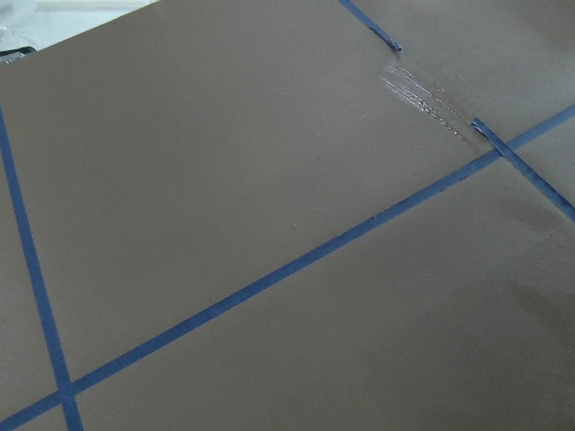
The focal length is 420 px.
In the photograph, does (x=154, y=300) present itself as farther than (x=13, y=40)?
No

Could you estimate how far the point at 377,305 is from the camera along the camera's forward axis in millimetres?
314

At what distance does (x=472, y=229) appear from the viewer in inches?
13.21

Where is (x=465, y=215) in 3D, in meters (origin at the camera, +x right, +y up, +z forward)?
(0.145, 0.002, 0.342)

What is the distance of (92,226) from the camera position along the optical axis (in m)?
0.372

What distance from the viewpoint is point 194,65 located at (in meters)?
0.458

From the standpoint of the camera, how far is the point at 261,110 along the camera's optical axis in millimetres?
417

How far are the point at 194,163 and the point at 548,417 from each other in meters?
0.338

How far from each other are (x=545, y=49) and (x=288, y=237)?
328mm

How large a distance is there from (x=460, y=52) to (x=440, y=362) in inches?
12.29

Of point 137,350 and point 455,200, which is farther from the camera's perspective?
point 455,200

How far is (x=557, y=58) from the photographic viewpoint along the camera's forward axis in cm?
41.2

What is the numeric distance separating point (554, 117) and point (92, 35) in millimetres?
508

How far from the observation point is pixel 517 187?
349mm

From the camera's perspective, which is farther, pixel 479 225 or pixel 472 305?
pixel 479 225

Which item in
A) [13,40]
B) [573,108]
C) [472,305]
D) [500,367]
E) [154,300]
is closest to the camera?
[500,367]

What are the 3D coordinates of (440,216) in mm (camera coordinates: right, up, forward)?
(126, 1, 344)

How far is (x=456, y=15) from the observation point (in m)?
0.456

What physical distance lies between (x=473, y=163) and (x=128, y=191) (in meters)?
0.310

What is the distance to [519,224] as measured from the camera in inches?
13.13

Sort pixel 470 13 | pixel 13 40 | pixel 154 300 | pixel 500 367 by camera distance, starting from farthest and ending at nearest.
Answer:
pixel 13 40, pixel 470 13, pixel 154 300, pixel 500 367

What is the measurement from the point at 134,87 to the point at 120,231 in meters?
0.175

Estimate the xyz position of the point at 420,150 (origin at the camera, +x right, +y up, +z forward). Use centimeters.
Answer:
(12.0, 6.1, 37.7)
